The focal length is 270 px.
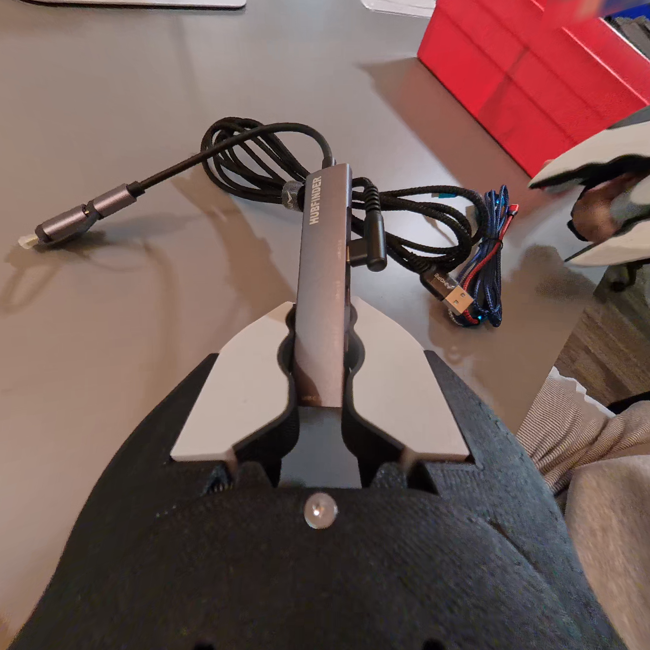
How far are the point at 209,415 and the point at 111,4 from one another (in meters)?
0.378

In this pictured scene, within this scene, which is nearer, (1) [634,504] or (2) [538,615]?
(2) [538,615]

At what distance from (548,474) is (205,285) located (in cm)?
37.4

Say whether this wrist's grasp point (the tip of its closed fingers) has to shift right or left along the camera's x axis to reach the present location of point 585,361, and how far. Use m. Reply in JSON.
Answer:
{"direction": "right", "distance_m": 1.337}

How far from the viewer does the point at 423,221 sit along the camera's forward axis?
0.255 meters

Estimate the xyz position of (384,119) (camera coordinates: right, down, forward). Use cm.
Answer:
(6.6, -22.9, 30.4)

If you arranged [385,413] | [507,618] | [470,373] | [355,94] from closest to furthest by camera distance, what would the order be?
[507,618], [385,413], [470,373], [355,94]

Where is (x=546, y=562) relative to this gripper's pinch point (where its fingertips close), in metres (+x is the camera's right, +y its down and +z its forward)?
(0.039, 0.050, -0.097)

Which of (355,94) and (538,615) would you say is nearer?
(538,615)

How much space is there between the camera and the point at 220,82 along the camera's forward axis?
0.244m

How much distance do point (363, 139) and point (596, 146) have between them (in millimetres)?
185

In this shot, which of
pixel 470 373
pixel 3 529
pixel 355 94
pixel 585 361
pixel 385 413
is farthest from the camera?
pixel 585 361

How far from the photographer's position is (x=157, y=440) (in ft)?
0.217

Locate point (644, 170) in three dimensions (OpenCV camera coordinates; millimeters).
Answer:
(232, -112, 198)

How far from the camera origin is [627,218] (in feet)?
0.716

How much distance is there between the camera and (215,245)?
0.589 ft

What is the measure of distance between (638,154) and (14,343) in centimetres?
38.6

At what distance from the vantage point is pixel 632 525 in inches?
8.42

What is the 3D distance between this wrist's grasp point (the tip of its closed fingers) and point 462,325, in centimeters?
13.2

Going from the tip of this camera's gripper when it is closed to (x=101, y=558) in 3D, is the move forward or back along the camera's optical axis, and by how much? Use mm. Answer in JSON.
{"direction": "back", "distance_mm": 97}

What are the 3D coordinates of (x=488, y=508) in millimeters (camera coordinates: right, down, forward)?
(32, 36, 54)

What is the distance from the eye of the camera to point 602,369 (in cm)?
141.7

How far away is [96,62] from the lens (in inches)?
8.20

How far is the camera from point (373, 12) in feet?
1.352

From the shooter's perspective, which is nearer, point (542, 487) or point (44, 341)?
point (542, 487)

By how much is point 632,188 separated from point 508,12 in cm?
25.1

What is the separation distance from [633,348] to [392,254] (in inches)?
89.28
